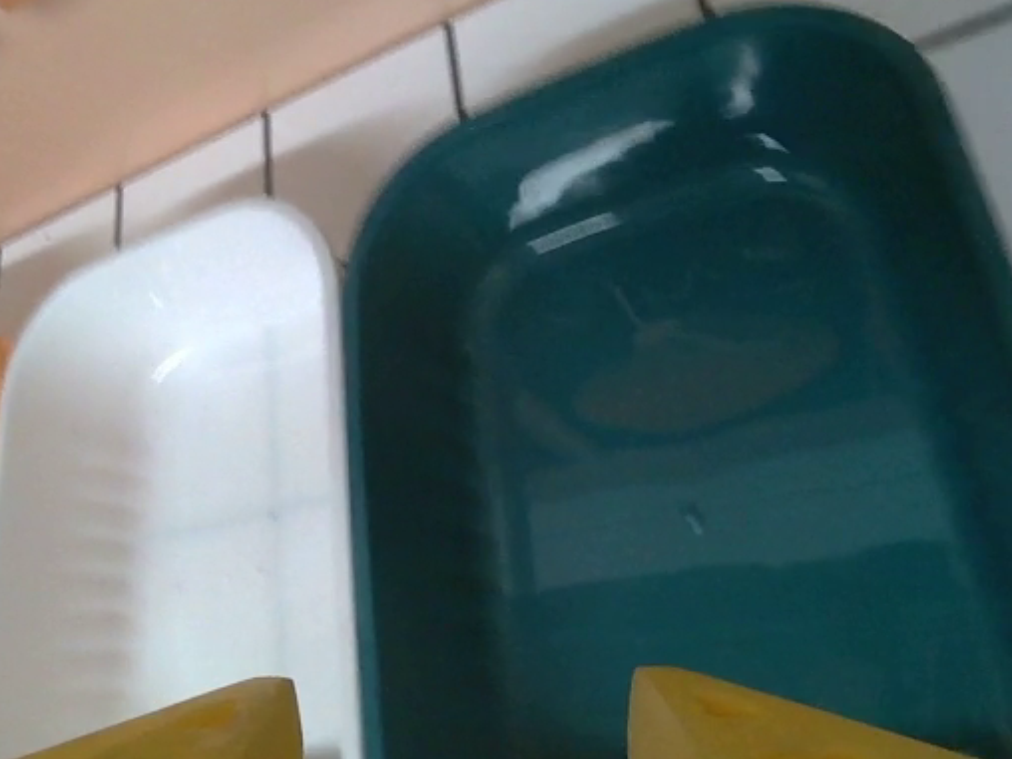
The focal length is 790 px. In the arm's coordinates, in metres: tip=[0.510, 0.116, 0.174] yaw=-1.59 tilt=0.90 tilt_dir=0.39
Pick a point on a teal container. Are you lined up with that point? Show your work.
Teal container: pixel (724, 437)
Going straight down, the gripper lands at: (706, 704)
Offset right in the picture ~ 0.015 m
Offset up in the picture ~ 0.077 m
Picture right, in the arm's axes = (cos(yaw), sin(yaw)) = (cos(-1.59), sin(-1.59)) = (-0.019, -1.000)
Picture up, in the arm's axes = (-sin(yaw), cos(yaw)) = (1.000, -0.019)
Move = offset right * picture right + offset up * picture up = 0.015 * (-0.019, -1.000) + 0.077 * (1.000, -0.019) = (0.077, -0.016) m
Goal = tip + move = (0.510, 0.116) + (0.077, -0.016) = (0.587, 0.100) m
Length of the move = sqrt(0.077**2 + (-0.016)**2) = 0.079 m
Lined up (within 0.02 m)? 0.079 >= 0.02, so no
